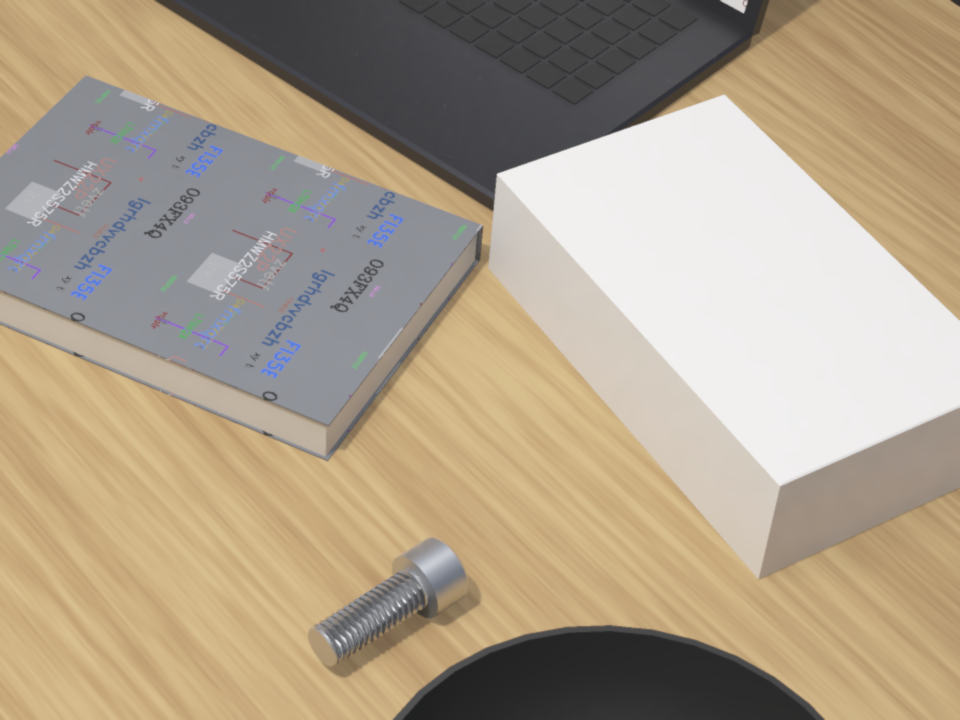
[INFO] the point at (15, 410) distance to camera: 1113mm
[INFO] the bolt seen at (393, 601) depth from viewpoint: 1015mm
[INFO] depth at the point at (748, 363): 1075mm
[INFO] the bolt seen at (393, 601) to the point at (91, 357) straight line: 221mm
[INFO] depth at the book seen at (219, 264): 1157mm
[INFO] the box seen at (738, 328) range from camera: 1091mm
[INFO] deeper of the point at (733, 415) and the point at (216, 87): the point at (216, 87)
